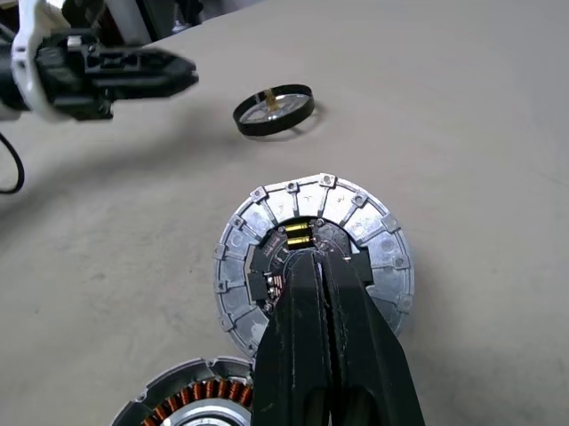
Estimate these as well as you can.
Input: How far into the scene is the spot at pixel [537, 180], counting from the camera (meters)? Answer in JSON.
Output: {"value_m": 0.247}
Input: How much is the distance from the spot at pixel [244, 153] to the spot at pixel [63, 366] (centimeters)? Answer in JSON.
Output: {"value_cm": 21.8}
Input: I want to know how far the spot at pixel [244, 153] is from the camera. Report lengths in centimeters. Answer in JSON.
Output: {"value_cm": 33.5}
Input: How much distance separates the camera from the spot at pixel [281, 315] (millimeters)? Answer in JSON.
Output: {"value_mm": 73}
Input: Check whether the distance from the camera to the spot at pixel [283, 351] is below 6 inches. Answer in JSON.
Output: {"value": true}
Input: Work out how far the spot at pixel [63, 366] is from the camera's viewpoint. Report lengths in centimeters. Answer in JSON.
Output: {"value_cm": 20.6}
